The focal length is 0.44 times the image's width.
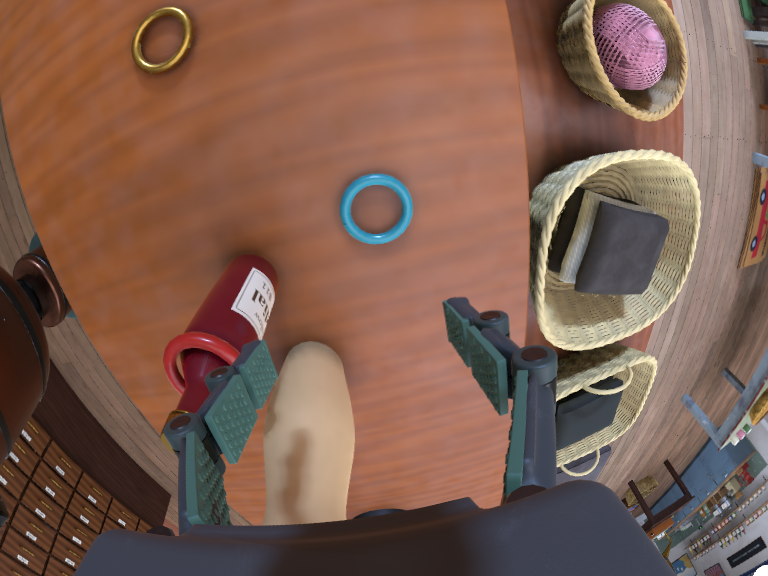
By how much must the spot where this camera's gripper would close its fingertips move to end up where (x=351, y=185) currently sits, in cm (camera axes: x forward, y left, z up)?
(17.3, 2.0, 13.9)

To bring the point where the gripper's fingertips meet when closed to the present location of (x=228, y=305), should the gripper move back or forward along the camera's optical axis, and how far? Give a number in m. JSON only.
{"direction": "forward", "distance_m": 0.105}

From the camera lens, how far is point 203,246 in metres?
0.360

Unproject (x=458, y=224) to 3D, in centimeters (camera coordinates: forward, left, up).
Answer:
(38.2, -8.6, 7.4)

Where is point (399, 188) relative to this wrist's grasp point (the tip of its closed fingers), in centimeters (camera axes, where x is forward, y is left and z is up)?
(17.7, -3.0, 13.6)

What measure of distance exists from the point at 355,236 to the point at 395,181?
7.4cm

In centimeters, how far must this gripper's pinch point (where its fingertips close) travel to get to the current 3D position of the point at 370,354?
29.8

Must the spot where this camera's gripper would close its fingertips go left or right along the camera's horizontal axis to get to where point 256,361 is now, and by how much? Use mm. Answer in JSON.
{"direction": "left", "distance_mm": 50}

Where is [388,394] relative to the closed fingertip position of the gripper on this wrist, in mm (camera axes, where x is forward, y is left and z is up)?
(334, -21, -130)

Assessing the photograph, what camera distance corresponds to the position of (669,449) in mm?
3130

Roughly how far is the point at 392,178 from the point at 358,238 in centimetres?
7.5

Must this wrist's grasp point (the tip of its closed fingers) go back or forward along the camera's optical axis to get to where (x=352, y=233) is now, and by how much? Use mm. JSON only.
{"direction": "forward", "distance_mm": 196}

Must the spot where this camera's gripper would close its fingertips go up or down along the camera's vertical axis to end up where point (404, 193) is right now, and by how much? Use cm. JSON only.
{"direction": "up", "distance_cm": 13.2}

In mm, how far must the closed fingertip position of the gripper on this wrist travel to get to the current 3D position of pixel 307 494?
176

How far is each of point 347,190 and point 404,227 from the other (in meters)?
0.074

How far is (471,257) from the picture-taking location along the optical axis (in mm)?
405

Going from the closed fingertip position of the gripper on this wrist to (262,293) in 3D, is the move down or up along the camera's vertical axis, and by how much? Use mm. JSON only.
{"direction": "up", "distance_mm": 27}

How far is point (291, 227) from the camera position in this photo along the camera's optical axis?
363 millimetres

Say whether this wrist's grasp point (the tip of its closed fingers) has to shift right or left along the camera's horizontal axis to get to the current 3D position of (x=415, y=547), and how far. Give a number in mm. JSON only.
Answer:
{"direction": "right", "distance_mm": 18}

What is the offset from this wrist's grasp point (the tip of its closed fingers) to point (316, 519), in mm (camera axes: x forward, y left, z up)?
(63, 42, -158)
